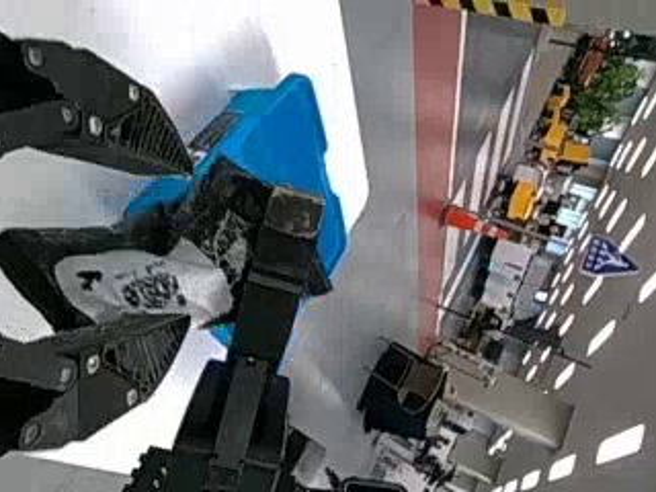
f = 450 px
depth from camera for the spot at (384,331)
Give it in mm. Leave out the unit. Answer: 4648
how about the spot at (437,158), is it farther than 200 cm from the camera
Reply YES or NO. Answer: YES.
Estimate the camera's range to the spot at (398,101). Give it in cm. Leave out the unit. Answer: 292
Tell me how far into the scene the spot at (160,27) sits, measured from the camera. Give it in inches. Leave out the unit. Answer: 14
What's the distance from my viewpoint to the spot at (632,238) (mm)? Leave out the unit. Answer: 6578
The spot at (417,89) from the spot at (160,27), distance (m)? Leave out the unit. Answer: 2.98
